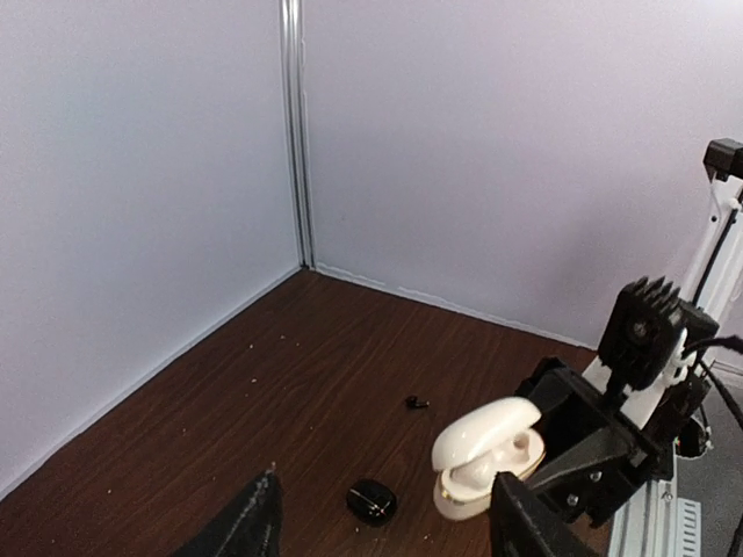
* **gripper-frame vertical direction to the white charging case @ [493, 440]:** down
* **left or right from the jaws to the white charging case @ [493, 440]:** right
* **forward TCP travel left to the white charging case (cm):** 4.2
